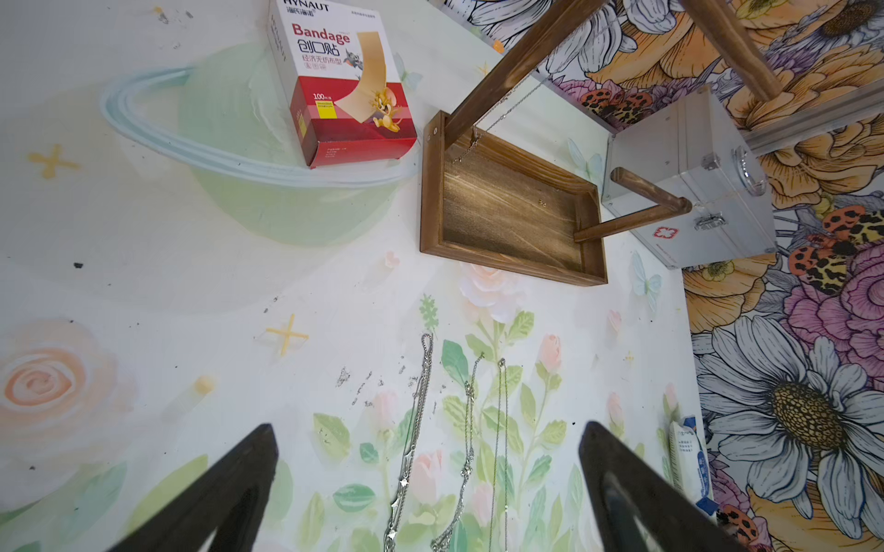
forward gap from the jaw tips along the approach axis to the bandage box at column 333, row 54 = 27.2 centimetres.
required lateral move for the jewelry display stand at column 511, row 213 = Right.
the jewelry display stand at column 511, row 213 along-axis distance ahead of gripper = 35.3 centimetres.
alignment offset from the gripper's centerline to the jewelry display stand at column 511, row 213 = Right: 10.9 centimetres and down: 4.4 centimetres.
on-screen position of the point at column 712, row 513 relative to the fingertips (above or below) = Below.
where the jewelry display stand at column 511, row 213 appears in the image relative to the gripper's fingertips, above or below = Above.
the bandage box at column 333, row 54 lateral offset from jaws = Left: 9.0 centimetres.
